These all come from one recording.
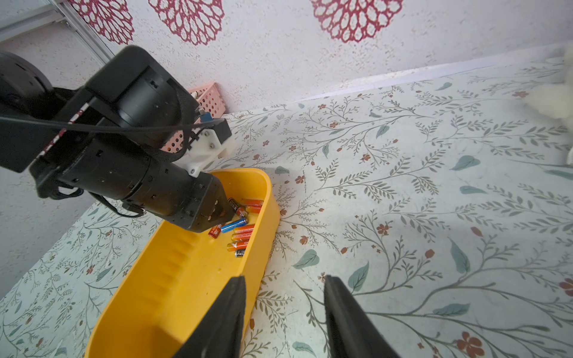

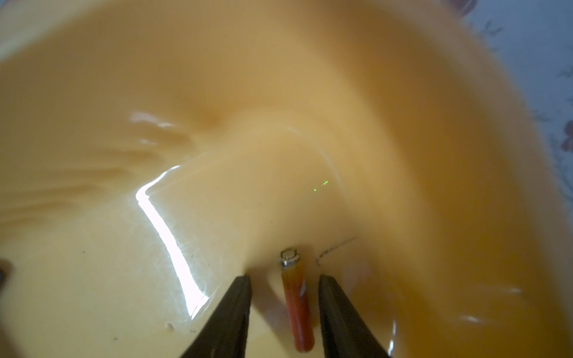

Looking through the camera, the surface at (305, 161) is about 0.091 m away.
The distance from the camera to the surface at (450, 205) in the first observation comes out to 0.226 m.
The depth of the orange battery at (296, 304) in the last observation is 0.092 m.
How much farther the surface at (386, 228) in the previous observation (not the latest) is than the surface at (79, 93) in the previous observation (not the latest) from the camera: 0.090 m.
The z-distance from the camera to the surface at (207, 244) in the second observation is 0.095 m.
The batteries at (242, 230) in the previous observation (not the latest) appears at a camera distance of 0.300 m.
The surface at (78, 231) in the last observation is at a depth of 0.094 m.
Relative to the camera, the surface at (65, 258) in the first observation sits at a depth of 0.447 m.
